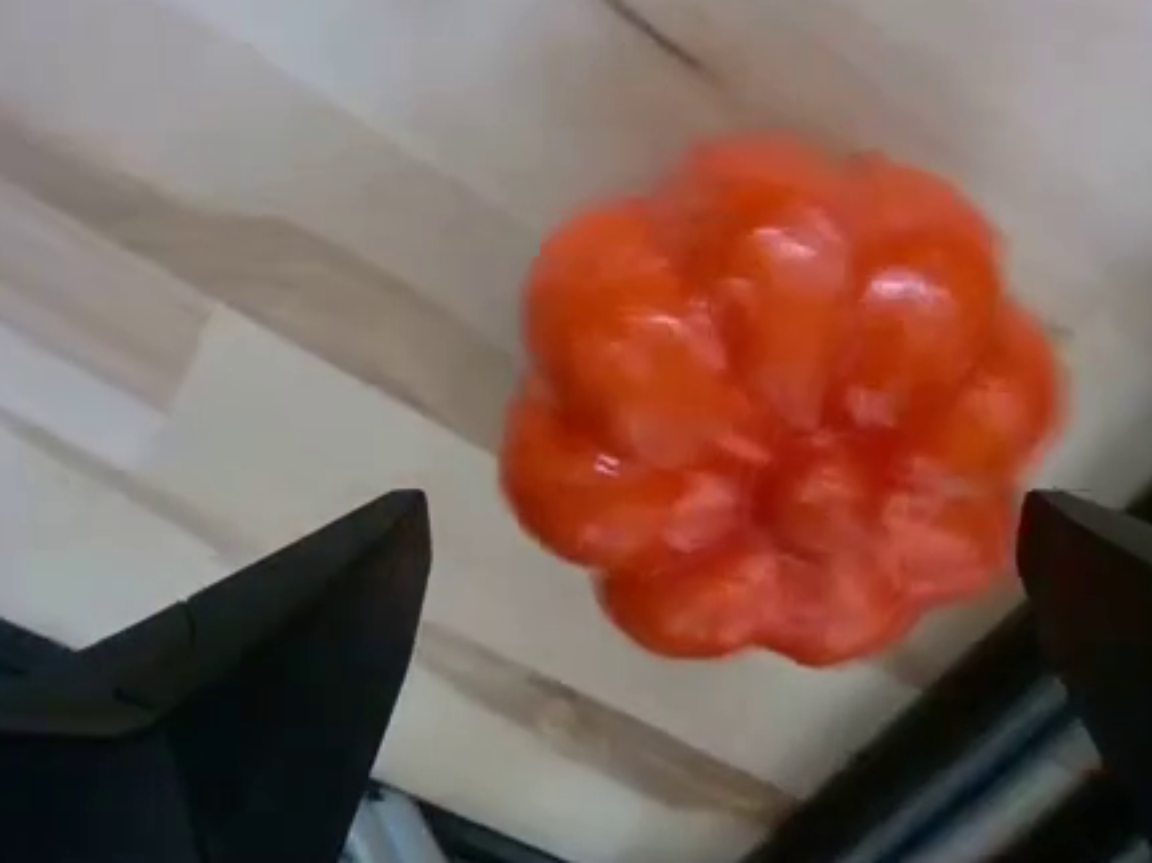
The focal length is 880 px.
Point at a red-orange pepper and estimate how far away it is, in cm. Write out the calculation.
Pixel: (784, 420)
Edge pixels: (534, 366), (1035, 446)
Size in pixels = √((1035 − 534)² + (446 − 366)²) = 507 px
Actual size ≈ 6.8 cm
Distance = focal length × actual size / size in pixels = 880 × 6.8 / 507 = 11.8 cm
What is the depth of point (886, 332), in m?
0.109
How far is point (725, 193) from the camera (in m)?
0.113
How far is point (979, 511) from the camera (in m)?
0.118
